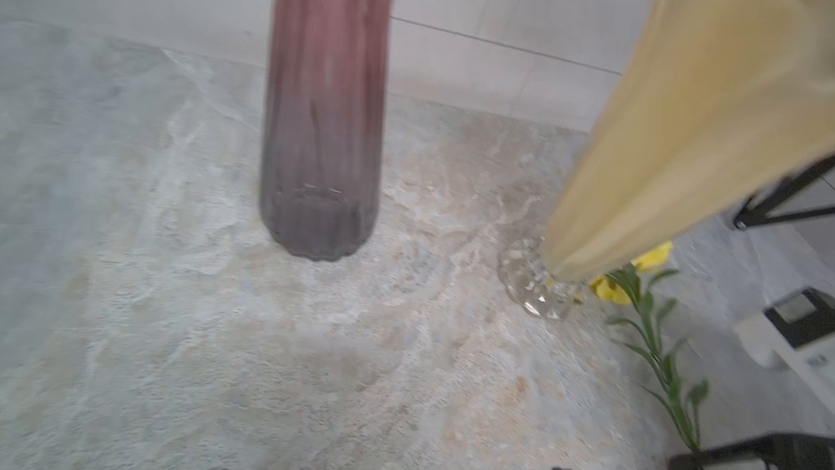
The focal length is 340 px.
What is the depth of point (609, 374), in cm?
29.3
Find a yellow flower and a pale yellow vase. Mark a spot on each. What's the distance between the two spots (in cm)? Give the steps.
Yellow flower: at (604, 287), depth ≈ 34.3 cm
Pale yellow vase: at (753, 87), depth ≈ 14.5 cm
Offset in the image plane ≈ 10.2 cm
Depth offset = 34.3 - 14.5 = 19.8 cm
Straight-line distance = √(offset in the image plane² + depth offset²) = √(10.2² + 19.8²) = 22.3 cm
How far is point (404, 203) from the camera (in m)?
0.35
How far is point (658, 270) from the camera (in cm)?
37.9
